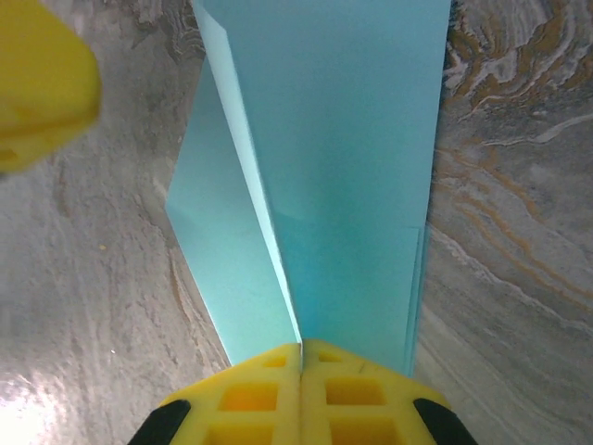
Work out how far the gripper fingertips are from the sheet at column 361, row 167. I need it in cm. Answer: 5 cm
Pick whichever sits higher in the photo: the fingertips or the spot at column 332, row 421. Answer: the fingertips
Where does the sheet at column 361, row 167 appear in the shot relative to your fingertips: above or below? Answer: above
